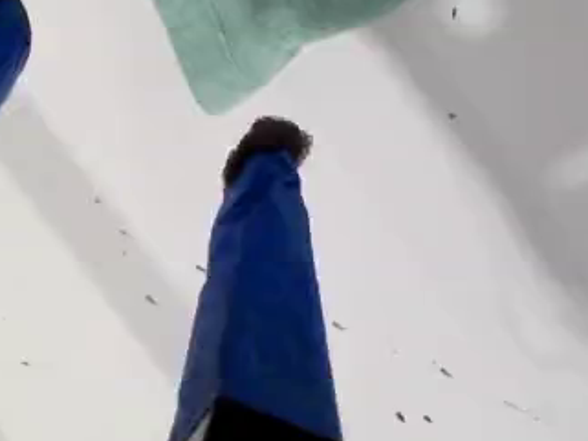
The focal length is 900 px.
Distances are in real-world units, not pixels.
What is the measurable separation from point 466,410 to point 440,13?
129 mm

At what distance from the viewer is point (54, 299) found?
338 millimetres

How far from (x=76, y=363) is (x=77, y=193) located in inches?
3.40

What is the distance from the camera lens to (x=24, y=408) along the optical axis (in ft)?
1.27

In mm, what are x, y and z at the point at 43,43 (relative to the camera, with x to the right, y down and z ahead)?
(-77, -55, 270)

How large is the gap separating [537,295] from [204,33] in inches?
4.50

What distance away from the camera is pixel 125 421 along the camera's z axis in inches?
14.27

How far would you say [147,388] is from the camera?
0.34m

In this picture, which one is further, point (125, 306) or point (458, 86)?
point (125, 306)

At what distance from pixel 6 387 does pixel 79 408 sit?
3.9 cm

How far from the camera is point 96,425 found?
1.222 ft

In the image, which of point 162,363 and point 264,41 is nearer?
point 264,41

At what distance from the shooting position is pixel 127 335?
0.33 m

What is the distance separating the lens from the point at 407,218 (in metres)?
0.25

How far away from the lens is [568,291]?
0.24 meters

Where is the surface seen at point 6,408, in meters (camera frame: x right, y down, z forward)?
(-0.128, 0.084, 0.394)

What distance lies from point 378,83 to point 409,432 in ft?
0.41

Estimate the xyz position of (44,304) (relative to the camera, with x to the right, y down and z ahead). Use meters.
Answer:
(-0.096, 0.033, 0.342)

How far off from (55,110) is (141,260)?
60 millimetres

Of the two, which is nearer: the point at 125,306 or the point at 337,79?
the point at 337,79

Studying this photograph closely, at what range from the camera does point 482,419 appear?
28.2cm
